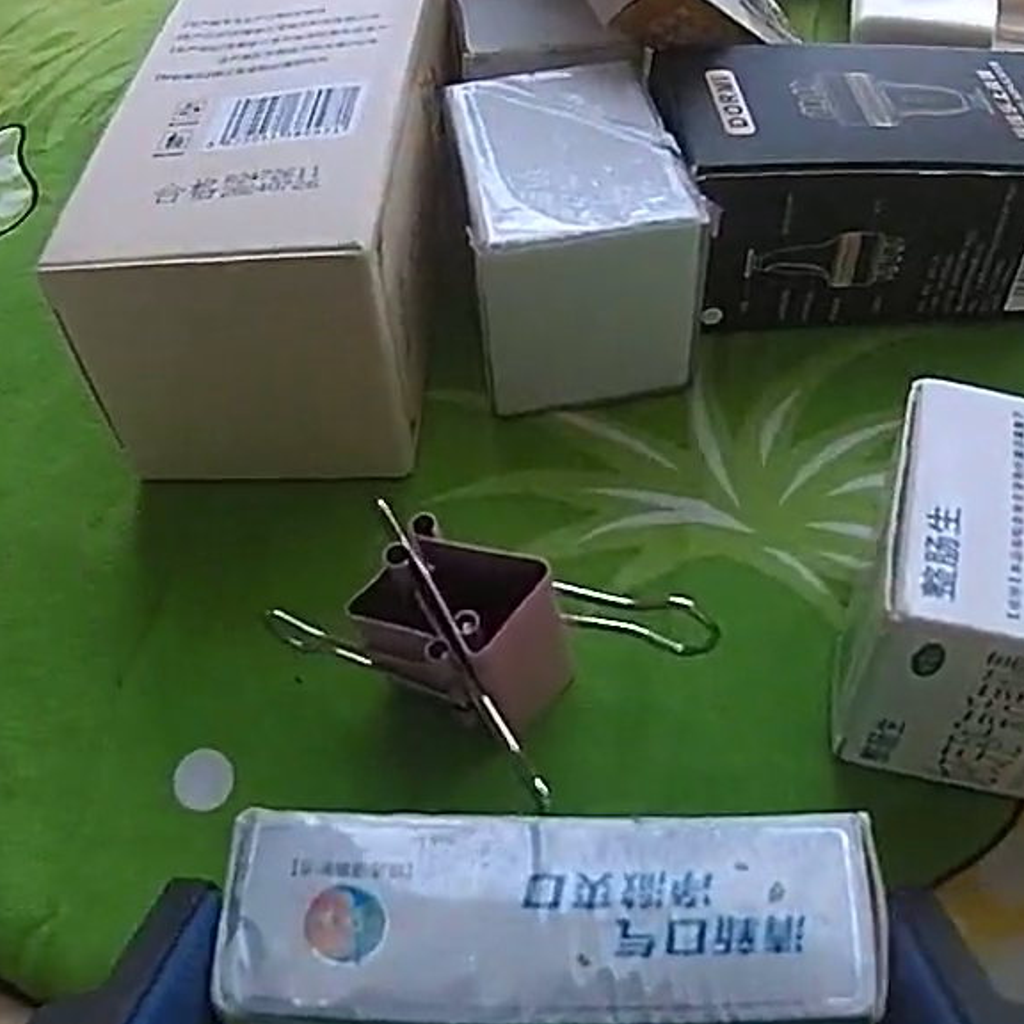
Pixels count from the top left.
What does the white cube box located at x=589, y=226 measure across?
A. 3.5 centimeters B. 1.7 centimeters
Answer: A. 3.5 centimeters
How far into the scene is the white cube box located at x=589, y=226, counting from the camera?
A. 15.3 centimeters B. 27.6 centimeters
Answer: A. 15.3 centimeters
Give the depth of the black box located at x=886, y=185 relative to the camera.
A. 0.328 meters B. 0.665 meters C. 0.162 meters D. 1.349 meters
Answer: C. 0.162 meters
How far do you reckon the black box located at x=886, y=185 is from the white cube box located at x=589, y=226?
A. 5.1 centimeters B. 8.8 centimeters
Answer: A. 5.1 centimeters
